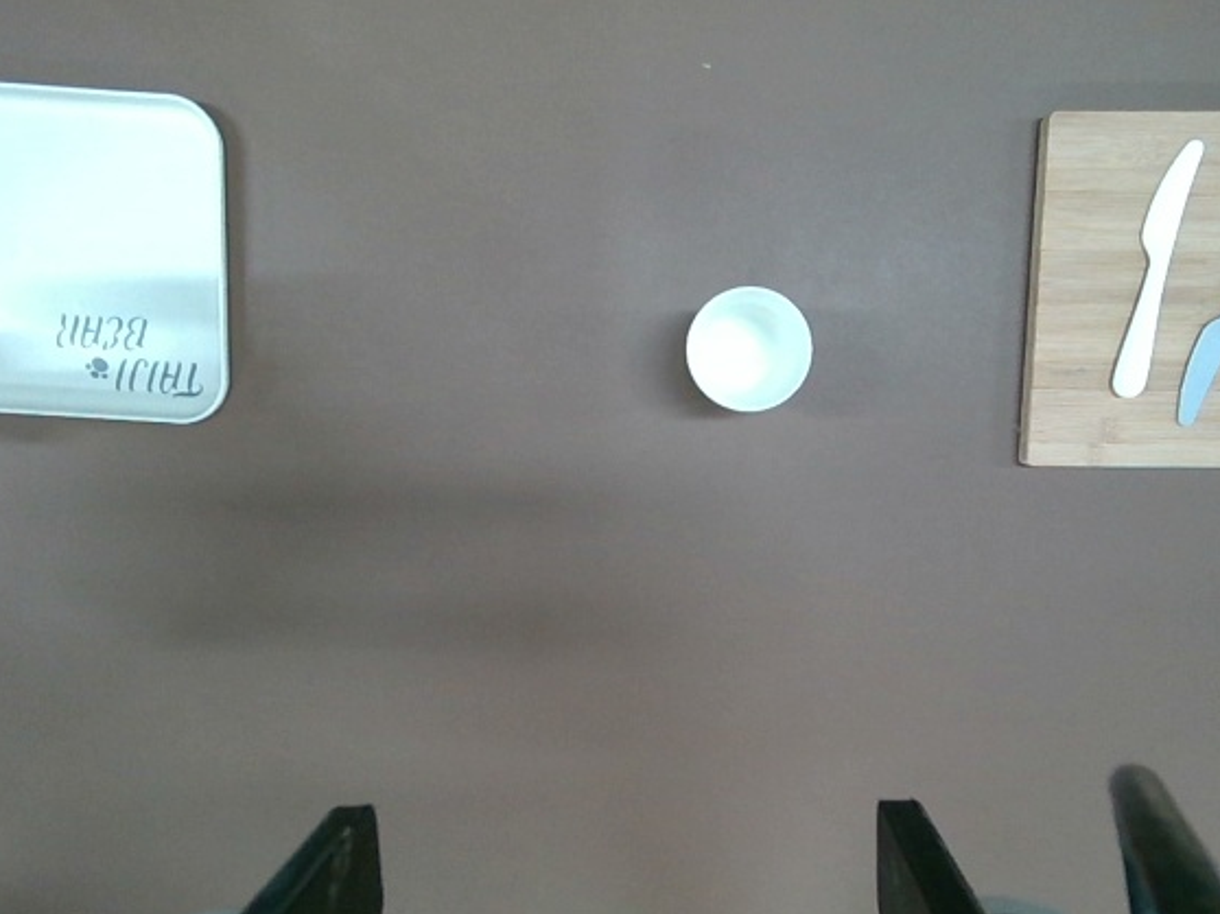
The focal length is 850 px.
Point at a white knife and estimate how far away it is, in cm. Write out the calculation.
Location: (1170, 197)
Edges: (1121, 397), (1183, 146)
Span in the image = √((1183 − 1121)² + (397 − 146)²) = 259 px
Actual span ≈ 17.0 cm
Distance from the camera = focal length × actual span ÷ span in the image = 850 × 17.0 ÷ 259 = 55.8 cm
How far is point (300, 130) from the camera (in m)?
0.576
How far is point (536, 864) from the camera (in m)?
0.661
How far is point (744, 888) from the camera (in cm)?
66.3
